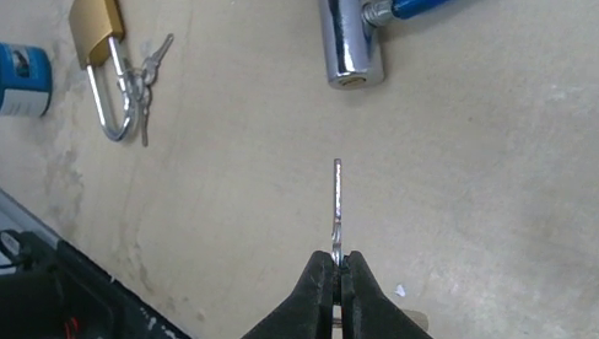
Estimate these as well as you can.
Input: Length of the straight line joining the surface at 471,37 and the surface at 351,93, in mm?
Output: 64
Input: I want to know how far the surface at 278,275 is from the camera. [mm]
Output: 293
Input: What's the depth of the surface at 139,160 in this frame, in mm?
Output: 398
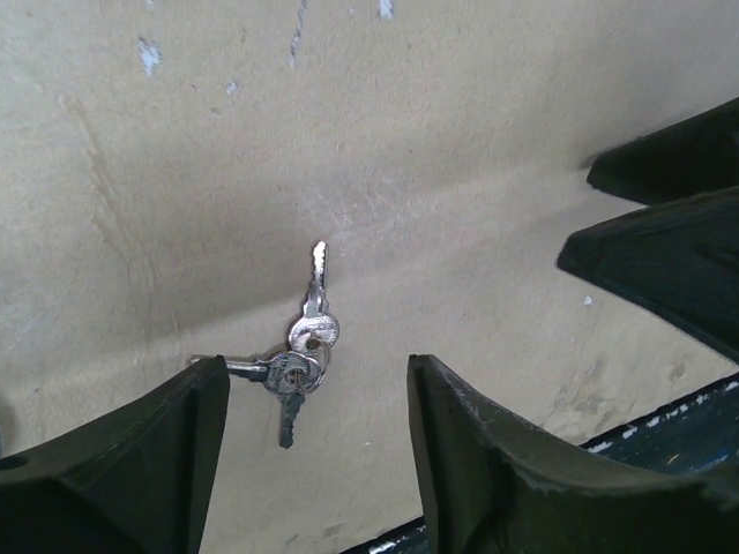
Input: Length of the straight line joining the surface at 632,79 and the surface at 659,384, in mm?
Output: 186
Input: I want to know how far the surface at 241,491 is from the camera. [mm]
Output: 199
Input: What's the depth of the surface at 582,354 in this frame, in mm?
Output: 257
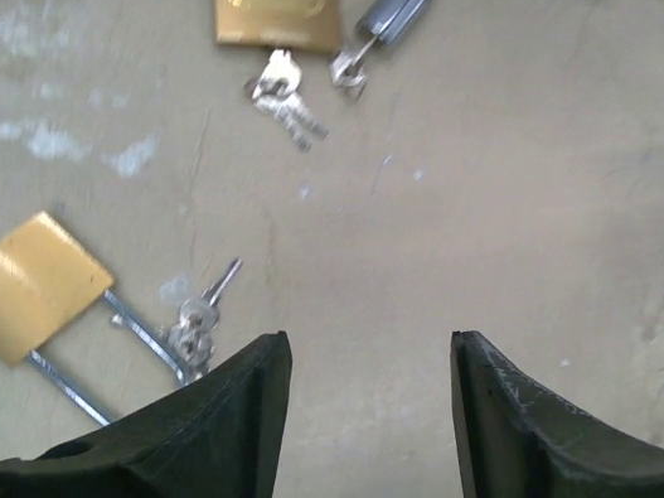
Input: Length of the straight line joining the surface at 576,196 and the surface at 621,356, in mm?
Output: 122
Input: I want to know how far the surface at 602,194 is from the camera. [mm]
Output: 364
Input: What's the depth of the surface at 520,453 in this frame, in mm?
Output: 70
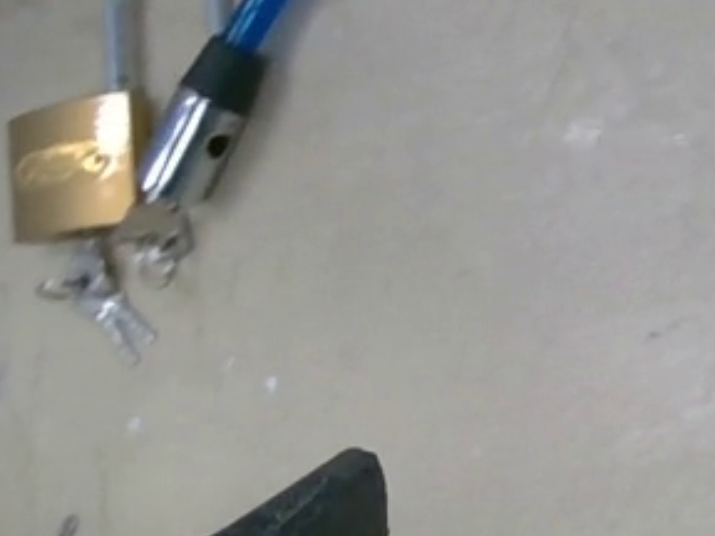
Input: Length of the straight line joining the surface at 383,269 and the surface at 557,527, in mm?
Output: 109
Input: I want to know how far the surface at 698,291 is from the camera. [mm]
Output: 313
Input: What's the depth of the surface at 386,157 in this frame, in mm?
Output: 389
